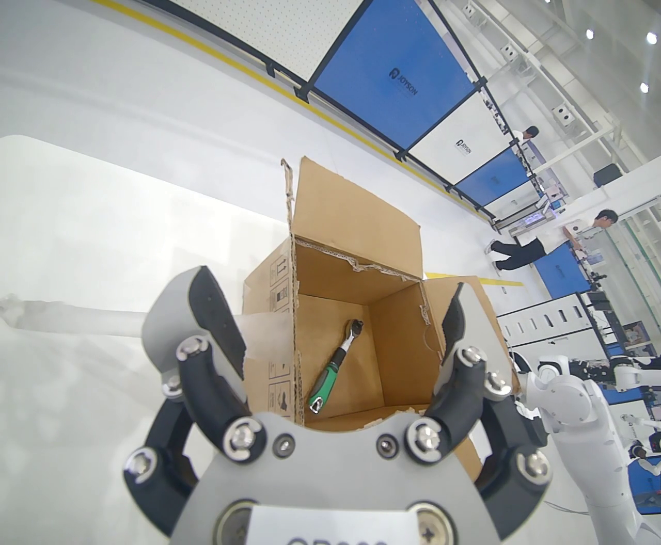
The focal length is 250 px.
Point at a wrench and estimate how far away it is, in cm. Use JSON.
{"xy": [335, 363], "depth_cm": 44.8}
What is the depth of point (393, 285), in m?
0.498
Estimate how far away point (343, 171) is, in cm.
207.7
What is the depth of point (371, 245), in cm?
41.8
